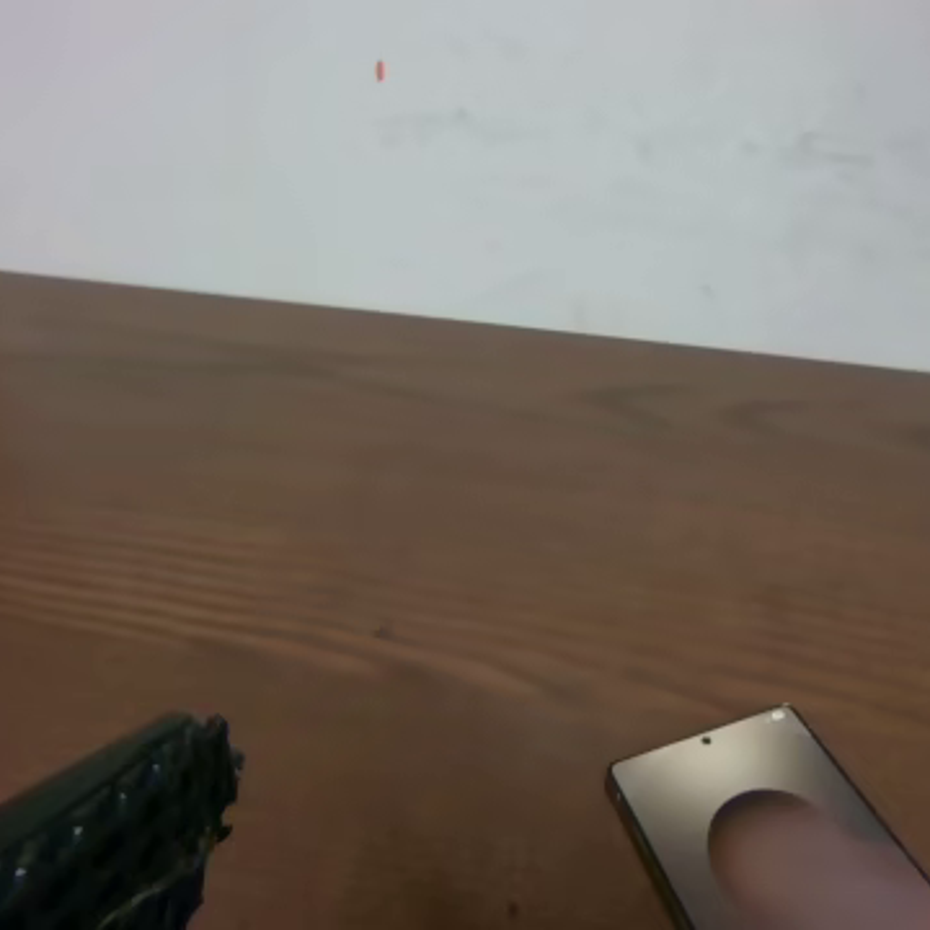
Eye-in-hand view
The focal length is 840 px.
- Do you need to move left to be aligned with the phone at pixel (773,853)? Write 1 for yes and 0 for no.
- 0
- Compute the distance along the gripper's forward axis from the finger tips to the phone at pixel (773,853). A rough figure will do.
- 11 centimeters.
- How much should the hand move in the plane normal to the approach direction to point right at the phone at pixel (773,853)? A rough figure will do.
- Right: 6 centimeters, down: 15 centimeters.
